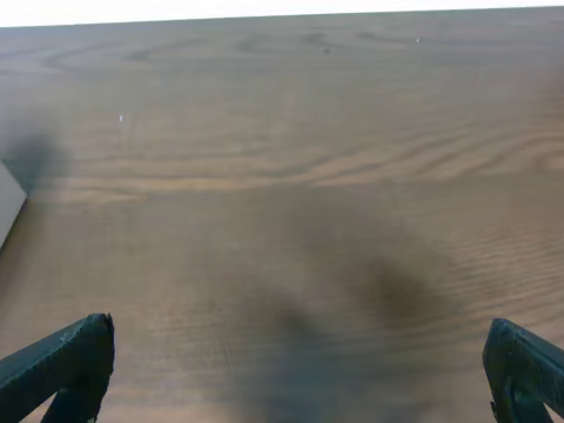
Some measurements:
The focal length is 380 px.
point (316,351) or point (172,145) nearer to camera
point (316,351)
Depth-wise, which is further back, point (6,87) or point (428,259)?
point (6,87)
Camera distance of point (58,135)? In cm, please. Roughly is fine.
39
